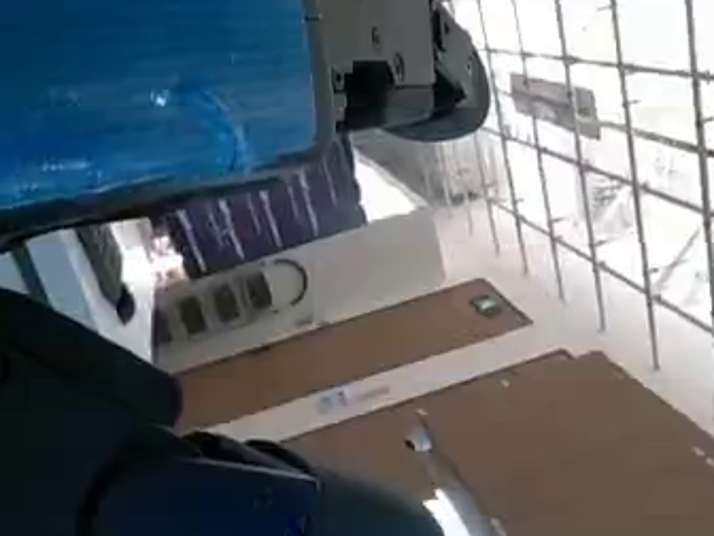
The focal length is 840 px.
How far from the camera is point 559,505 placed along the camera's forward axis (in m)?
3.254

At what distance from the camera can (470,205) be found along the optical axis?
588.0 centimetres

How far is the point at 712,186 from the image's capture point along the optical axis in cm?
381.9

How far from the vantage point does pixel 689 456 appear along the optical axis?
3.335 meters

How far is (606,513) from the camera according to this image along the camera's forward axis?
3145mm

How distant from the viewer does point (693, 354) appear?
13.454 ft

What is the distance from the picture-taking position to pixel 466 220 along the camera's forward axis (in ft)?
19.298
